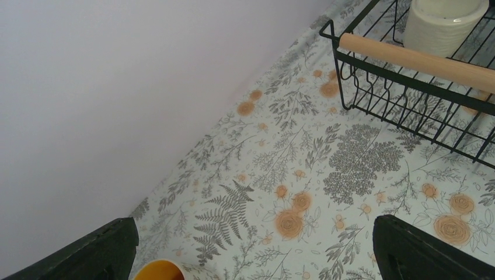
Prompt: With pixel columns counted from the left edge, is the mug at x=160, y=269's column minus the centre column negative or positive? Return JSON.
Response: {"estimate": "negative"}

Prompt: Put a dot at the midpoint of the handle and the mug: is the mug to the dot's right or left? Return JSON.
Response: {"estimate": "left"}

